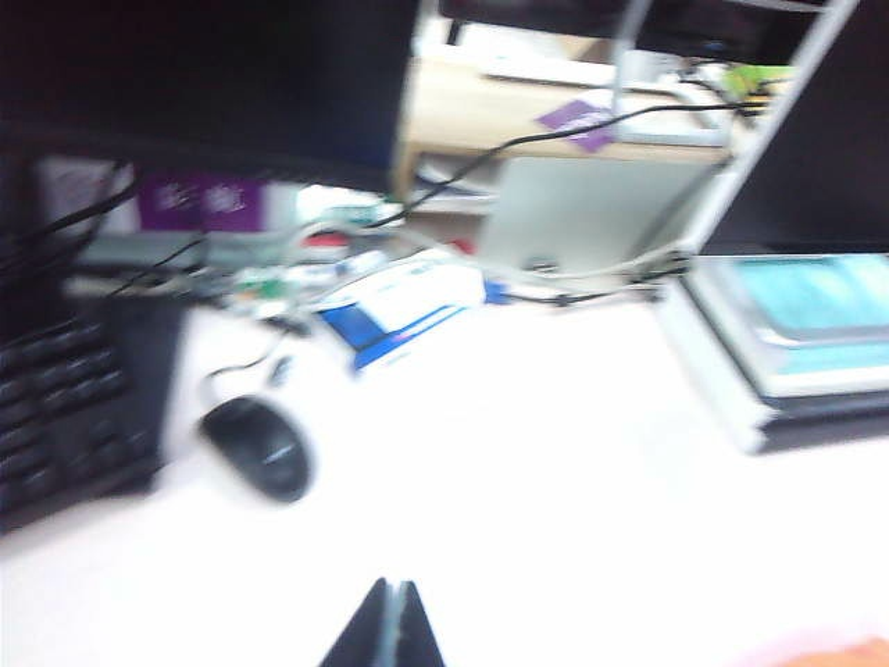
The vector from the black keyboard at (85, 381) to the black mouse at (264, 445) has a length of 0.143 m.
Side to side, the width of the black mouse is about 0.050 m.
Lengthwise, the black mouse comes in at around 0.102 m.
